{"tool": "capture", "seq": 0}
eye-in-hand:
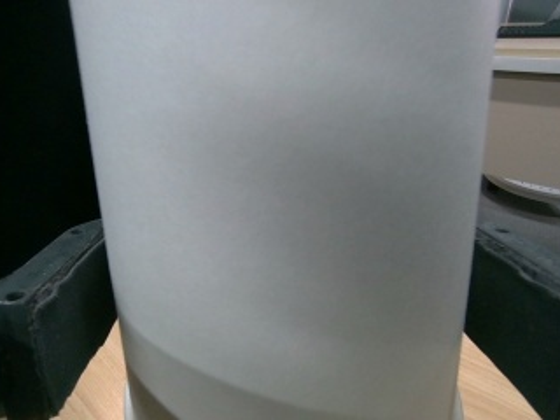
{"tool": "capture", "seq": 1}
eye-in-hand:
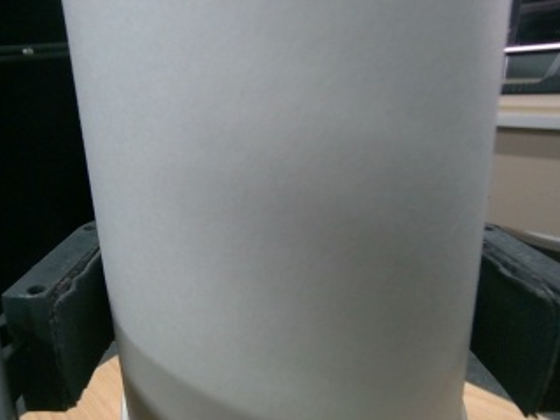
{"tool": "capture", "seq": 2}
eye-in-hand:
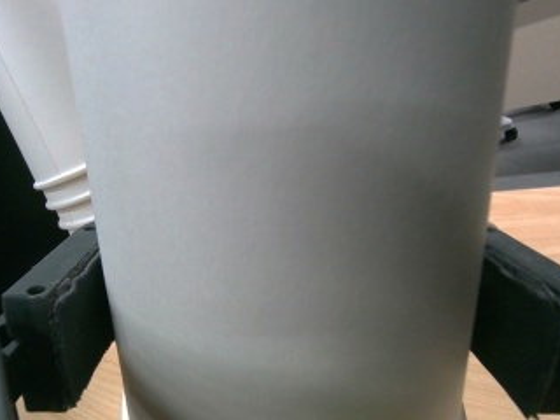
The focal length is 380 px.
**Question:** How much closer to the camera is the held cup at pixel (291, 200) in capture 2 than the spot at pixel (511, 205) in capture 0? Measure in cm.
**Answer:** 173.3 cm

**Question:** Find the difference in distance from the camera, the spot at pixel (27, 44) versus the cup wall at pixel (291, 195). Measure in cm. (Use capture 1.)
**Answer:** 95.4 cm

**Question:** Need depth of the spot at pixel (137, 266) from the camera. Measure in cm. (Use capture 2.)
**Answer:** 6.1 cm

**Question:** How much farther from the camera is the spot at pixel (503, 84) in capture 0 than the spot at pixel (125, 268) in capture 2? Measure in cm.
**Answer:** 117.2 cm

